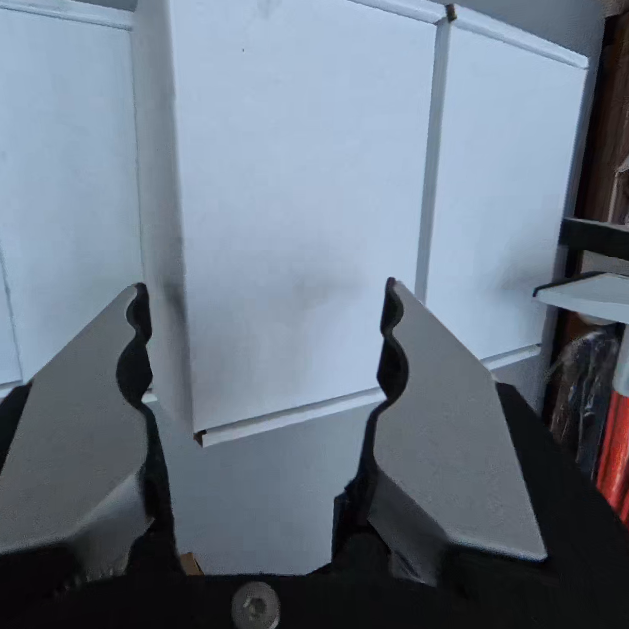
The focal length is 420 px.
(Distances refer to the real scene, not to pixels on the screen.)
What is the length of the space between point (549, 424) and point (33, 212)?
68.5 centimetres

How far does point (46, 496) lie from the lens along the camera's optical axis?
0.204ft

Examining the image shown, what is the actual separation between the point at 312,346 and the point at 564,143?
17.7cm

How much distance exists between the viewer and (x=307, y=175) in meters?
0.145

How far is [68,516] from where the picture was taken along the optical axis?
60 mm

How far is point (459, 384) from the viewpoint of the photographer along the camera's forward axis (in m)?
0.093

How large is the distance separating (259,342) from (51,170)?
100mm

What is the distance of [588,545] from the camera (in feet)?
0.212

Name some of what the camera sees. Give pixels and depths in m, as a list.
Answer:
- white cardboard box (298, 173): 0.143 m

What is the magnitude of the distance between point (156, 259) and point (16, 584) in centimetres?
11.6

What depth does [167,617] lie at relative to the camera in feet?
0.155

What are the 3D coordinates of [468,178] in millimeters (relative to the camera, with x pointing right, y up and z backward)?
(66, 60, -193)

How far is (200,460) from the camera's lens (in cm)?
32.4

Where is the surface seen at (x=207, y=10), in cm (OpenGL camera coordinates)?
(-3.1, 8.6, -11.6)

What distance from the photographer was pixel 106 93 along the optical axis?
150mm
